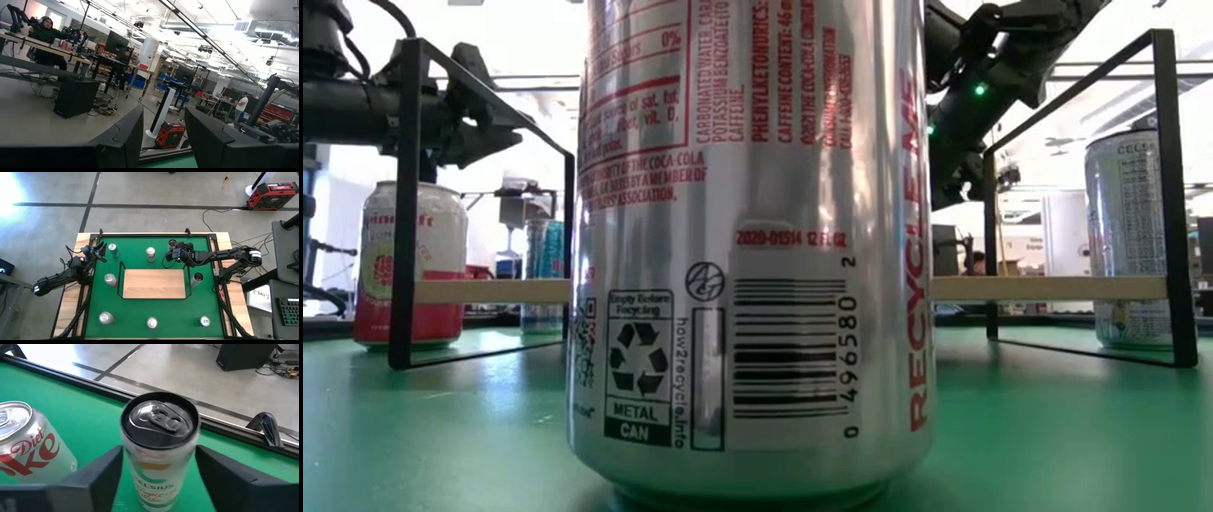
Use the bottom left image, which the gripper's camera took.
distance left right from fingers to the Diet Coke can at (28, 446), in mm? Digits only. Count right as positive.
-129
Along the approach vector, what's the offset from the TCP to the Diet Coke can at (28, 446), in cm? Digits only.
3.6
